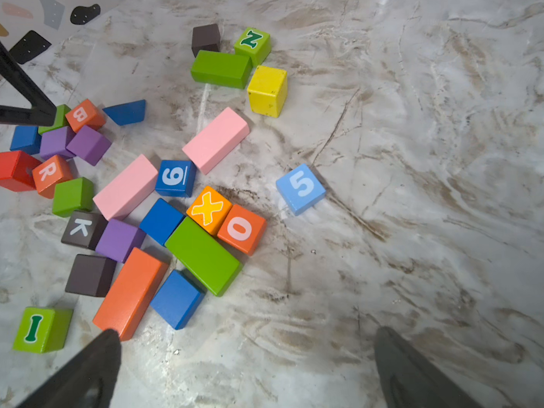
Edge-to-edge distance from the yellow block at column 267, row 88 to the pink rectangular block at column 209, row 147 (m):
0.017
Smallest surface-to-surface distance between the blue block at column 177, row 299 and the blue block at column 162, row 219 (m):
0.023
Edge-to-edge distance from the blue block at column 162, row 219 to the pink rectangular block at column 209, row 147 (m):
0.039
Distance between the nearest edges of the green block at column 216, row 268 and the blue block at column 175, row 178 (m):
0.023
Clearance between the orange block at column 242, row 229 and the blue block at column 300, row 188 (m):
0.022
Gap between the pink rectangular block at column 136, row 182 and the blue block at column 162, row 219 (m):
0.016
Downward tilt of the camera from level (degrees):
70
